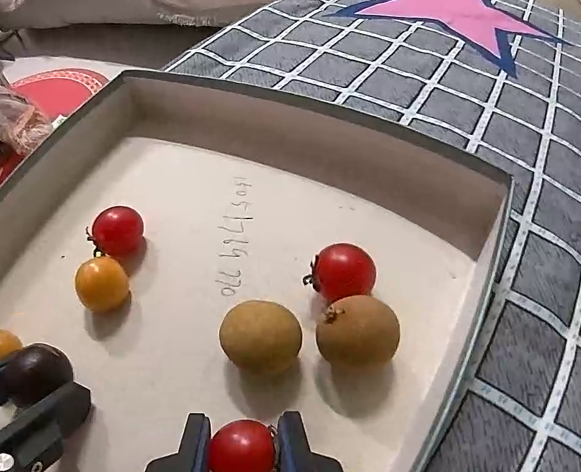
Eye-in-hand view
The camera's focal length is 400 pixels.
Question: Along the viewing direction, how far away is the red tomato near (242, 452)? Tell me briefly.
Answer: Estimated at 97 mm.

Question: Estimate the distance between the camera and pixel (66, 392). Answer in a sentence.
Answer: It's 111 mm away.

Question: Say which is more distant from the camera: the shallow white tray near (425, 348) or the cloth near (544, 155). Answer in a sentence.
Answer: My answer is the cloth.

